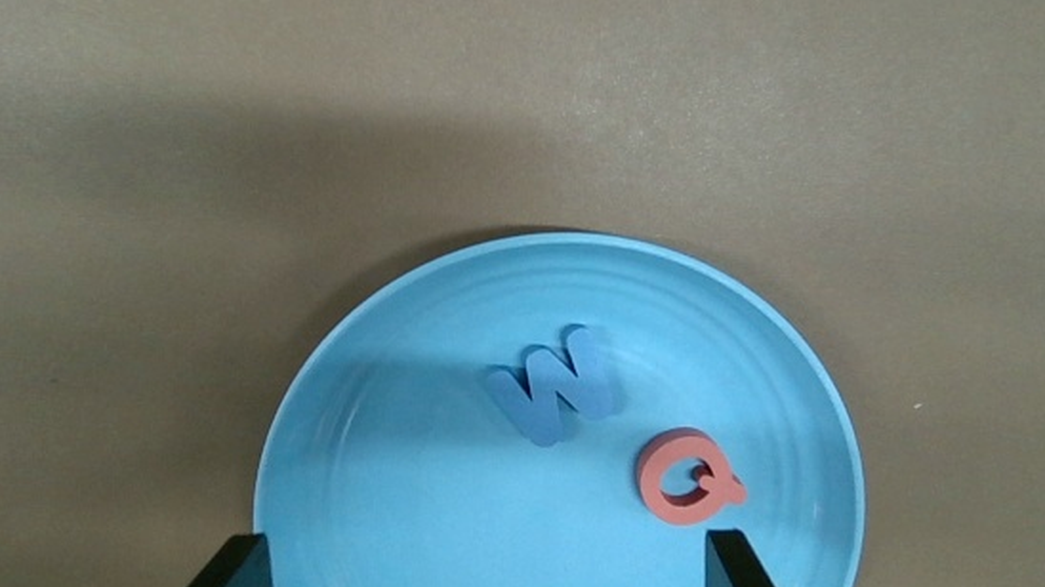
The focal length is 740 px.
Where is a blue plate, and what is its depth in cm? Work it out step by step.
Position in the image: (477, 576)
Opposite edges: (258, 480), (860, 480)
Size in the image = 860 − 258 = 602 px
Real size ≈ 19.2 cm
Depth = focal length × real size / size in the image = 740 × 19.2 / 602 = 23.6 cm
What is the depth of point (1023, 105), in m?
0.245
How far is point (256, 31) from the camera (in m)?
0.230
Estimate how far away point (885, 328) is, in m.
0.256
